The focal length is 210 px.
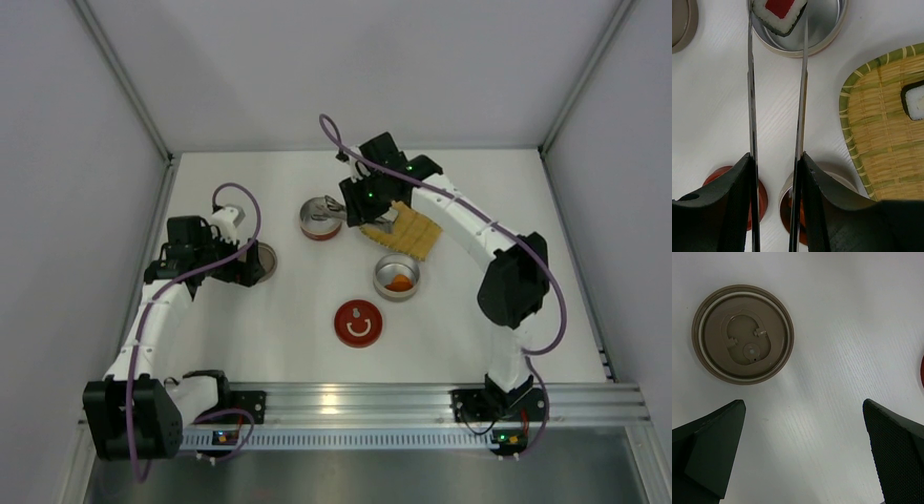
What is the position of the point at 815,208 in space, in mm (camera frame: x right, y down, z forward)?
(7, 33, 83)

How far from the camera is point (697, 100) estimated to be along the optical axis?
0.319 metres

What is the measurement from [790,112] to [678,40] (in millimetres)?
199

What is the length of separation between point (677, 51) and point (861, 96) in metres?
0.277

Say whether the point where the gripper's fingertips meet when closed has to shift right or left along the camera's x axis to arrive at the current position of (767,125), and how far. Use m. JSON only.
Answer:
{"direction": "left", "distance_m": 0.032}

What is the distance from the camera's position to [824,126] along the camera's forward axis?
0.989 feet

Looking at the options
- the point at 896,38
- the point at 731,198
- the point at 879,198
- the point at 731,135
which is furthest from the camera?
the point at 731,135

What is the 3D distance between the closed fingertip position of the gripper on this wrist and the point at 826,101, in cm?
16.5

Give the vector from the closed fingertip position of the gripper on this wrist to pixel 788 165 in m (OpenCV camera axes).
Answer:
(0.001, 0.040, 0.175)

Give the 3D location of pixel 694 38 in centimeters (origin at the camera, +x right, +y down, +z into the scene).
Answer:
(-15.6, -13.3, 29.7)

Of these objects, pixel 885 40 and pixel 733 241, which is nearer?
pixel 733 241

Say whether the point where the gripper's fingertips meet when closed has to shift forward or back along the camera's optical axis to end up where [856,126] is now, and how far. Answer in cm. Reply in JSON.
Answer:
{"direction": "forward", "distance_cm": 12.5}

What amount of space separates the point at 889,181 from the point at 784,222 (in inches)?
6.12

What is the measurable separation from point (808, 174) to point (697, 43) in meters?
0.291

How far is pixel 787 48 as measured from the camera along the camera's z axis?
276 mm

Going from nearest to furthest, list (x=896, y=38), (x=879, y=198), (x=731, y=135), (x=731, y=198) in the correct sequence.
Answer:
1. (x=731, y=198)
2. (x=896, y=38)
3. (x=879, y=198)
4. (x=731, y=135)

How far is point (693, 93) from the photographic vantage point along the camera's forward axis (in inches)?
12.50

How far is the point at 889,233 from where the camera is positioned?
3.6cm

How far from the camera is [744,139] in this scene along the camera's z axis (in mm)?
323

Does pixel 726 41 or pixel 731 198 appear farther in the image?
pixel 726 41

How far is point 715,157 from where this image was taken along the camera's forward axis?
1.109 feet

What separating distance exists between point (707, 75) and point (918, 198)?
34.8 cm

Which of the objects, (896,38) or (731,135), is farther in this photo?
(731,135)

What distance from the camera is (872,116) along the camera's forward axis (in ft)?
0.916

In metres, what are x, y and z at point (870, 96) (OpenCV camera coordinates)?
(0.092, -0.037, 0.271)

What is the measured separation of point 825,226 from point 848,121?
0.692 ft

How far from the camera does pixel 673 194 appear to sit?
37.0 centimetres
